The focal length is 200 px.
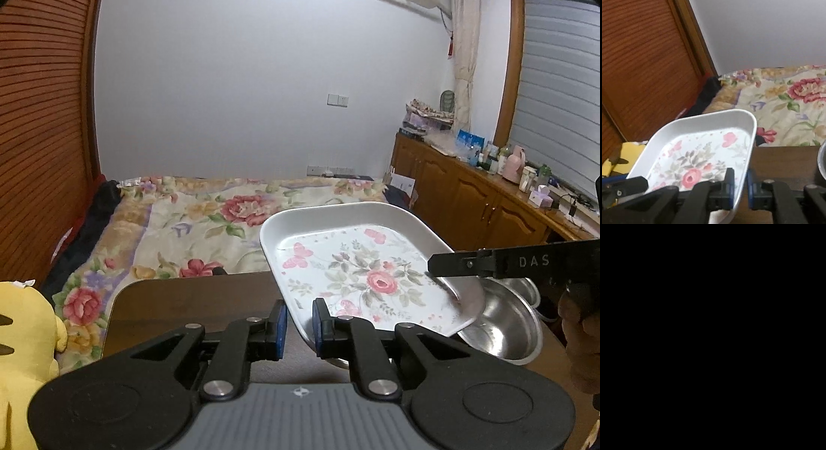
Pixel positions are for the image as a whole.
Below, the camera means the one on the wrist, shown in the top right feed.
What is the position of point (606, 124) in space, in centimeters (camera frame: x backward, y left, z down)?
(-82.7, 50.8, 5.0)

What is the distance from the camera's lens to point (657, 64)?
1079 mm

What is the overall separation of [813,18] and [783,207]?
2026 mm

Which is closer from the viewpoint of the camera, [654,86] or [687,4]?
[654,86]

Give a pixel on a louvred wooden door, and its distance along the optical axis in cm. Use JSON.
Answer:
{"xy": [606, 58], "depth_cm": 80.7}

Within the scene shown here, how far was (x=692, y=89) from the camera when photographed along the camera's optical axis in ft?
4.376

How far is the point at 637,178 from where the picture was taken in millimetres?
194

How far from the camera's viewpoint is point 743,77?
1.367 meters

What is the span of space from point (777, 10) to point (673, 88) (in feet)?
4.416

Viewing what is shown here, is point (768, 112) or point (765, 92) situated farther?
point (765, 92)

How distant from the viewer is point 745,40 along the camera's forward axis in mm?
2086

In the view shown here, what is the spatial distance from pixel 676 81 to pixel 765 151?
0.939 m

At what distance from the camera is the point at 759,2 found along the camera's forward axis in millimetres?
1759

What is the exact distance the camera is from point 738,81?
134.6 cm

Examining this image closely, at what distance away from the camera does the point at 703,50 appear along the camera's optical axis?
7.500 feet

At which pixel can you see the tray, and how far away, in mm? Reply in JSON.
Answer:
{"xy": [697, 159], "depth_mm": 188}

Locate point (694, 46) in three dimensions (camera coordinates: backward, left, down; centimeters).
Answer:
(-131.0, 14.1, -45.4)

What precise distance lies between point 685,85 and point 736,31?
115.4 cm

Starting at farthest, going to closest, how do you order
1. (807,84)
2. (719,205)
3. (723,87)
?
(723,87)
(807,84)
(719,205)
